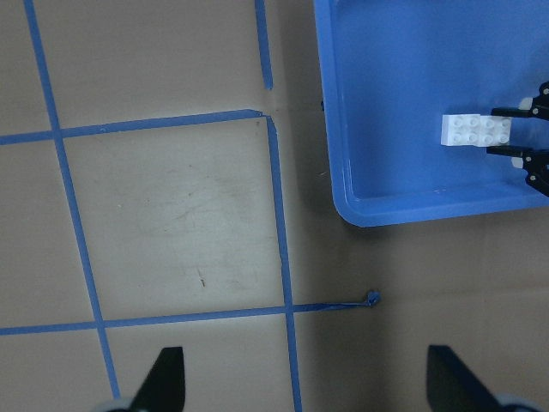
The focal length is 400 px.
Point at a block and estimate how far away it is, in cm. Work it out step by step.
Location: (477, 130)
Edge pixels: (442, 129), (510, 131)
Size in pixels = √((510 − 442)² + (131 − 129)²) = 68 px
True size ≈ 6.9 cm
Distance = focal length × true size ÷ size in pixels = 400 × 6.9 ÷ 68 = 40.6 cm
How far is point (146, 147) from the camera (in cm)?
44.6
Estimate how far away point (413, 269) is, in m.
0.477
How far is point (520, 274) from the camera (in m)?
0.476
